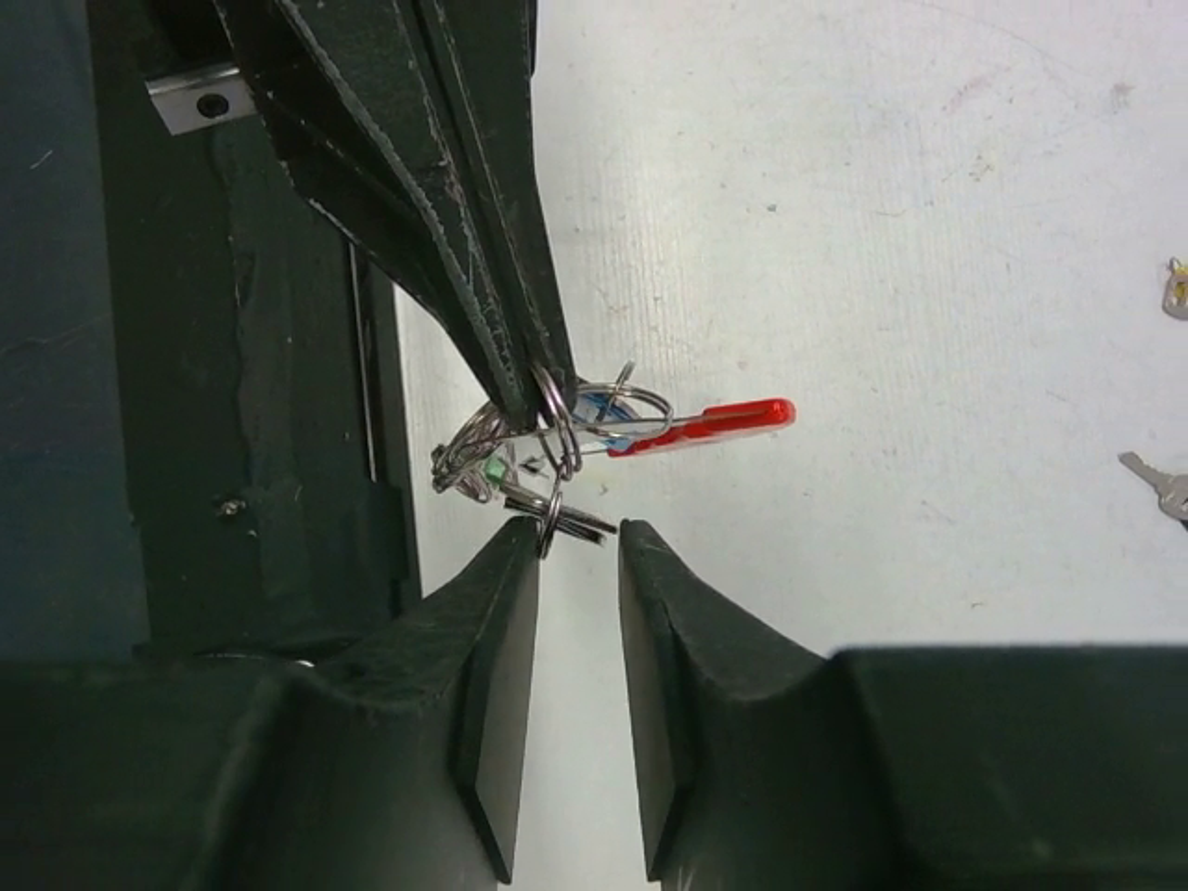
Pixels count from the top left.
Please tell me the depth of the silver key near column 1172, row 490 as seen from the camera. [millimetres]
420

